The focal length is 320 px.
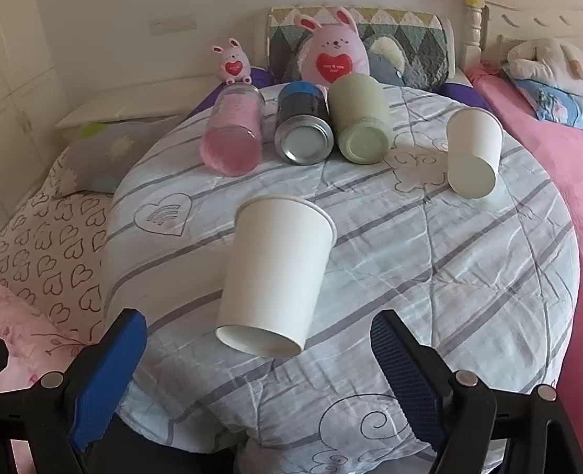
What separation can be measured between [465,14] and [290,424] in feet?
4.582

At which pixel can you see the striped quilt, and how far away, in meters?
(447, 267), 0.233 meters

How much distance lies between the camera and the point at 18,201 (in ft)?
4.405

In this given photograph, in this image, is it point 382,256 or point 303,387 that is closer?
point 303,387

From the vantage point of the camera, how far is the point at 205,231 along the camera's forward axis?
0.913ft

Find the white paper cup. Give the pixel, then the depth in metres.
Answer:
(277, 270), 0.179 metres

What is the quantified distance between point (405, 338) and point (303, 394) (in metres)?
0.109

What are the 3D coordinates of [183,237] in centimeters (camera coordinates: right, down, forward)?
(-9.5, 0.1, 27.4)

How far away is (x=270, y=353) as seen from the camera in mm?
197

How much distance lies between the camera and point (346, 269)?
24.2cm

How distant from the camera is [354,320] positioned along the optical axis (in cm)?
21.0

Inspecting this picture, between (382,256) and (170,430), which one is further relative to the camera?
(170,430)

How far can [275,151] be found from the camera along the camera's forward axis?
0.368 m

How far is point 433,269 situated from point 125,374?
0.721 feet

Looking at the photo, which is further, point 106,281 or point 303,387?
point 106,281

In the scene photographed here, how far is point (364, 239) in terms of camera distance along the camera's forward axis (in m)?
0.263

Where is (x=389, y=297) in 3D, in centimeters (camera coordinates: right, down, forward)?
(7.0, 4.3, 21.9)

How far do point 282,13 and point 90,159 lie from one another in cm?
92.0

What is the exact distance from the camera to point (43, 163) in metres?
1.478
